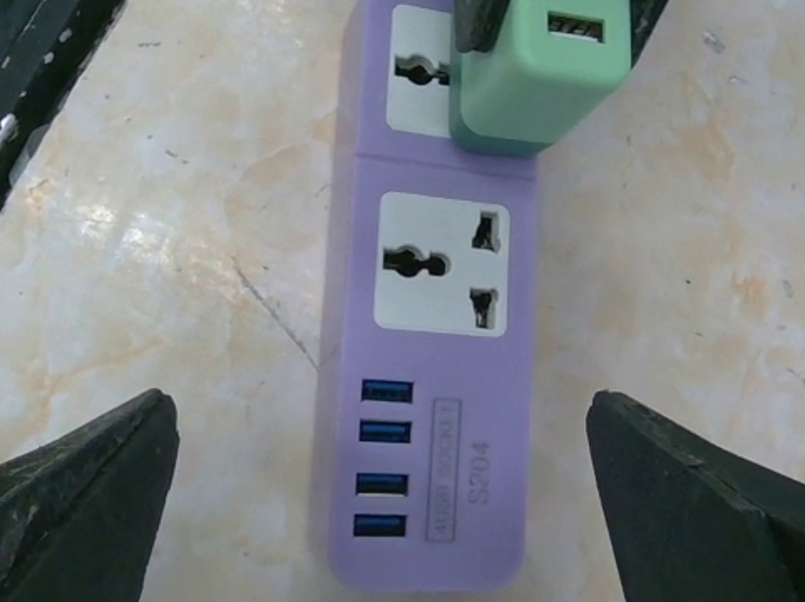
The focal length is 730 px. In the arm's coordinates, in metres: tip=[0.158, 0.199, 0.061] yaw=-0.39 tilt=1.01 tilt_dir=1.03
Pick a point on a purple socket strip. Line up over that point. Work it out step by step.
Purple socket strip: at (427, 336)
Going straight down, the gripper lands at: (366, 411)
Error right in the image ≈ 0.014 m
Error up in the image ≈ 0.018 m
Image right, in the arm's axes = (cos(yaw), sin(yaw)) = (cos(-0.39), sin(-0.39)) = (0.925, -0.380)
Image up, in the arm's axes = (-sin(yaw), cos(yaw)) = (0.380, 0.925)
Move = error right × image right + error up × image up = 0.014 × (0.925, -0.380) + 0.018 × (0.380, 0.925) = (0.020, 0.011) m
Goal = tip + move = (0.158, 0.199) + (0.020, 0.011) = (0.178, 0.210) m
Length of the move = √(0.020² + 0.011²) = 0.023 m
Lined up to begin with (within 0.02 m)? 0.023 ≥ 0.02, so no
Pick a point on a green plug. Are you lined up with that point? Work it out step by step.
Green plug: at (526, 89)
Going straight down, the gripper lands at: (366, 411)
Error right in the image ≈ 0.024 m
Error up in the image ≈ 0.064 m
Image right, in the arm's axes = (cos(yaw), sin(yaw)) = (cos(-0.39), sin(-0.39)) = (0.925, -0.380)
Image up, in the arm's axes = (-sin(yaw), cos(yaw)) = (0.380, 0.925)
Move = error right × image right + error up × image up = 0.024 × (0.925, -0.380) + 0.064 × (0.380, 0.925) = (0.047, 0.050) m
Goal = tip + move = (0.158, 0.199) + (0.047, 0.050) = (0.205, 0.249) m
Length of the move = √(0.047² + 0.050²) = 0.069 m
Lined up (within 0.02 m)? 0.069 ≥ 0.02, so no
